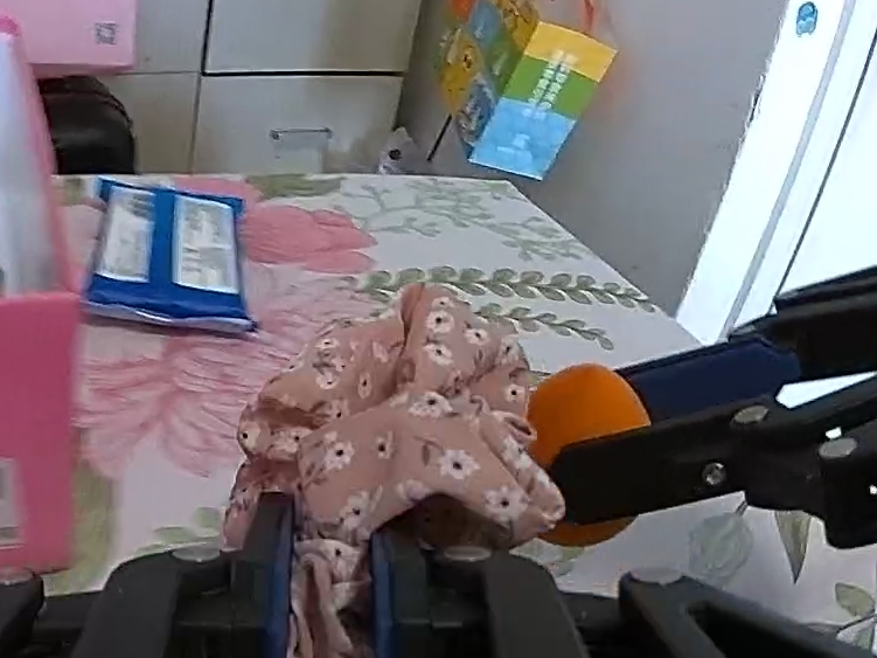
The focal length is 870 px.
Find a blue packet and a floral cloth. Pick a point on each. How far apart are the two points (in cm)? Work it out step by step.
Blue packet: at (167, 262), depth ≈ 42.2 cm
Floral cloth: at (335, 246), depth ≈ 50.7 cm
Gap in the image plane ≈ 8.5 cm
Depth gap = 50.7 − 42.2 = 8.5 cm
Distance = √(gap in the image plane² + depth gap²) = √(8.5² + 8.5²) = 12.0 cm
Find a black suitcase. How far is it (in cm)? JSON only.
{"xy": [89, 125], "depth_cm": 95.2}
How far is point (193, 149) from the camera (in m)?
1.262
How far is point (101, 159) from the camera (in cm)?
95.6
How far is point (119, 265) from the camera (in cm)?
41.4
